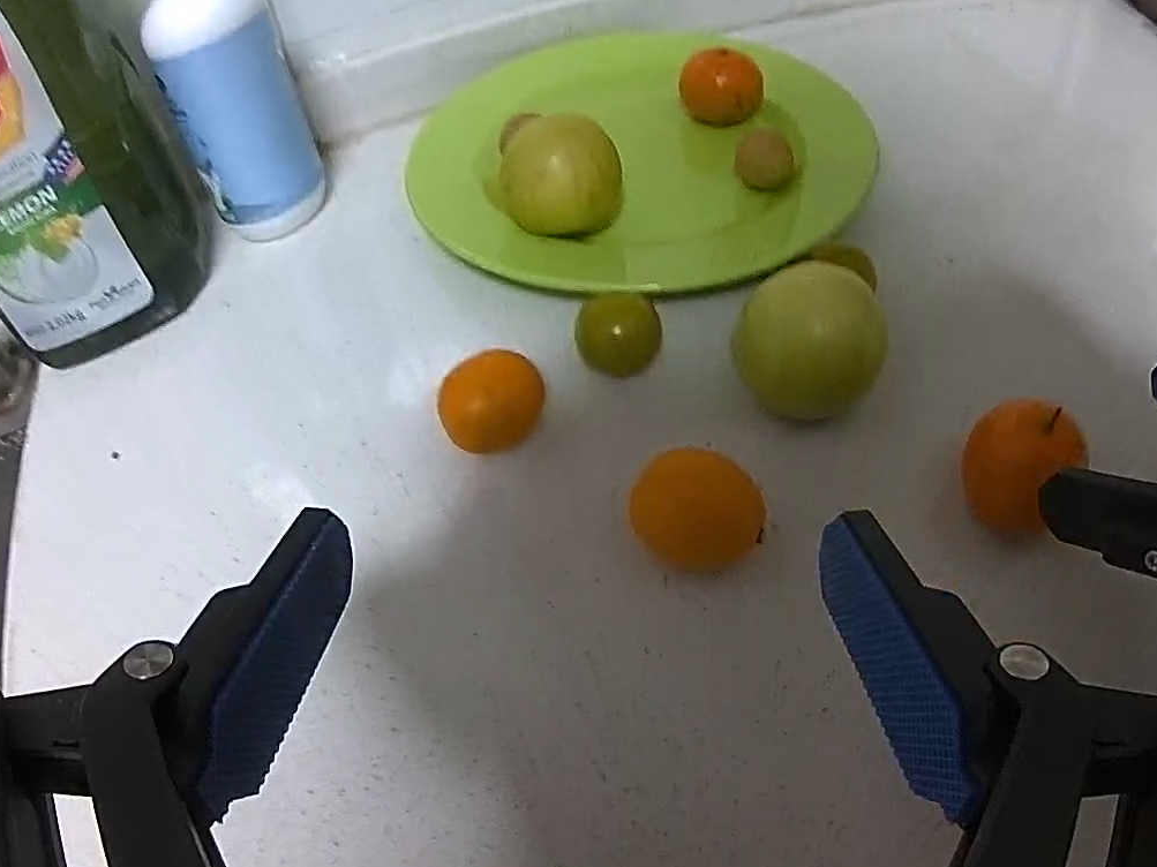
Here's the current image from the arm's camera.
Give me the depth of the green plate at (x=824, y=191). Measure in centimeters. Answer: 28.2 centimeters
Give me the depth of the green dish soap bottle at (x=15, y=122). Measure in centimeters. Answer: 20.0 centimeters
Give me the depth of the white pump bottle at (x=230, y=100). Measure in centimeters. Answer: 27.0 centimeters
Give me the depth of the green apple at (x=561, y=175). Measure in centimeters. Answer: 26.4 centimeters
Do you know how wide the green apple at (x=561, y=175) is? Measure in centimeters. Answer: 4.9 centimeters
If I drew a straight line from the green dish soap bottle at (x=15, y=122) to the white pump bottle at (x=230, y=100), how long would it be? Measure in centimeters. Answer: 9.8 centimeters
